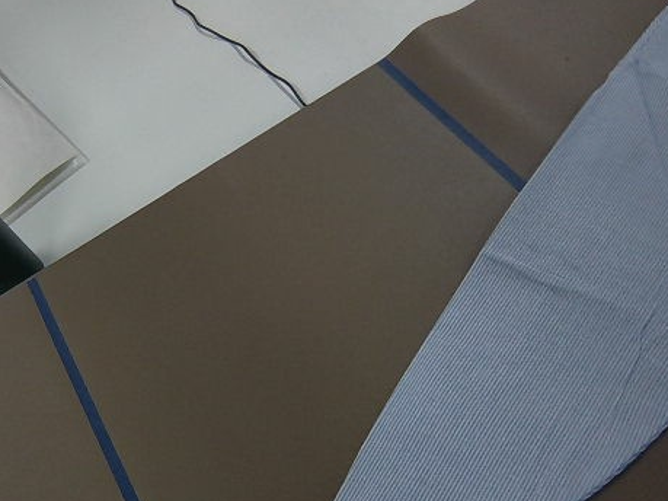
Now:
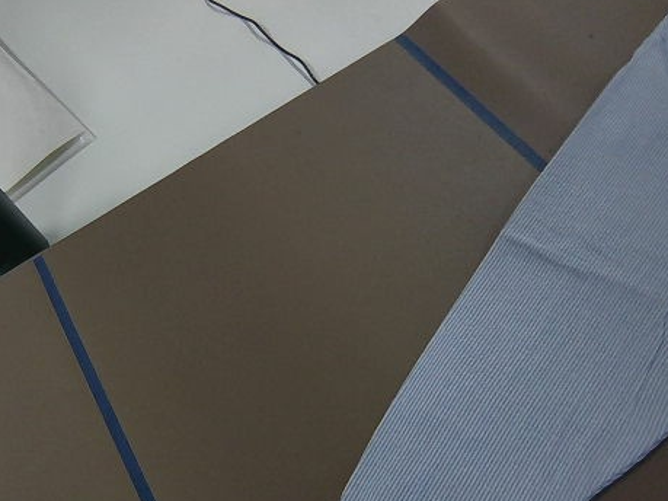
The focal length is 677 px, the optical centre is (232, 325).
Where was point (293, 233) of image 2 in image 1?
[280, 254]
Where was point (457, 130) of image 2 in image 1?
[439, 151]
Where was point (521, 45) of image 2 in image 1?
[500, 68]
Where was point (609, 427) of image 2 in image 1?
[588, 441]
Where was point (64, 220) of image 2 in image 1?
[58, 242]
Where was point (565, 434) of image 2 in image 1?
[545, 448]
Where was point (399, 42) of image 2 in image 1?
[383, 67]
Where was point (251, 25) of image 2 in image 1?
[239, 49]
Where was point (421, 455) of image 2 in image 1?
[406, 470]
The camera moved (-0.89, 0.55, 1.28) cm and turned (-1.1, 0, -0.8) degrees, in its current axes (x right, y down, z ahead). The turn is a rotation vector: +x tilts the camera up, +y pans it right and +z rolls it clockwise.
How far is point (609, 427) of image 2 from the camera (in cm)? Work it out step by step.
Match in image 1: (588, 441)
Lens distortion: small
With the camera's turn undone = (588, 441) rotated by (1.1, 0, 0.8) degrees = (585, 433)
Shift in x = 585 − 609 = -24 px
Pixels from centre = 585 − 232 = 353 px
Depth = (focal length × move right − pixels from centre × move ahead) ÷ shift = (677 × (-0.89) − 353 × 1.28) ÷ (-24) = (-602.53 − 451.84) ÷ (-24) = -1054.37 ÷ (-24) = 43.9 cm
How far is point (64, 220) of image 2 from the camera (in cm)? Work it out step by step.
Match in image 1: (58, 242)
Lens distortion: small
With the camera's turn undone = (58, 242) rotated by (1.1, 0, 0.8) degrees = (59, 226)
Shift in y = 226 − 220 = 6 px, too small to triangulate
Estimated depth ≈ 79.1 cm
